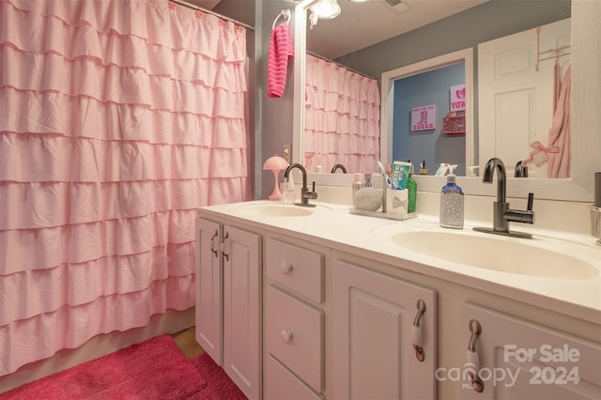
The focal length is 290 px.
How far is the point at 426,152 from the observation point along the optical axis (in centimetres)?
114

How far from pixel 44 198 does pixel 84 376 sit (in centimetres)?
86

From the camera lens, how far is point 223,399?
1240mm

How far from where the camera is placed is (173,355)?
153 centimetres

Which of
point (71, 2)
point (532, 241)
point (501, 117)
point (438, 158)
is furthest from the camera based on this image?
point (71, 2)

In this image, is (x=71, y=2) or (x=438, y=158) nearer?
(x=438, y=158)

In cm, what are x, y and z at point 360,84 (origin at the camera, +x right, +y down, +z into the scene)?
(29, -57, 140)

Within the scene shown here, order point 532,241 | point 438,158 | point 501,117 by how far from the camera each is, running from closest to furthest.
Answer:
point 532,241 → point 501,117 → point 438,158

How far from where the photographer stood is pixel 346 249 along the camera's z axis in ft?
2.32

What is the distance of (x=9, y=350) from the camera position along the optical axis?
1.24 meters

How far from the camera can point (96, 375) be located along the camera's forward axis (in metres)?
1.38

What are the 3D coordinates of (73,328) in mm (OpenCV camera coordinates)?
(-1092, 617, 1373)

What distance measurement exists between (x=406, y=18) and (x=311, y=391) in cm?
142

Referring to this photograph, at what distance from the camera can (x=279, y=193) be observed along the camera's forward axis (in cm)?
171

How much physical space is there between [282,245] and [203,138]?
1105 millimetres

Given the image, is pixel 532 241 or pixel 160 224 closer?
pixel 532 241

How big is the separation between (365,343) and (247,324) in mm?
558

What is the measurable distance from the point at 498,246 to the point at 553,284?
1.19ft

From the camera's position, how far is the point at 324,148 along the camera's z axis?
1.60 m

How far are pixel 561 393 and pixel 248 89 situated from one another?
2030mm

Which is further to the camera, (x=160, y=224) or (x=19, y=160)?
(x=160, y=224)

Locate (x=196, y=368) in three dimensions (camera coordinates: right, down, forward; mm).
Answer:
(-525, 853, 1442)

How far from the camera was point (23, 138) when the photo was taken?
123 cm
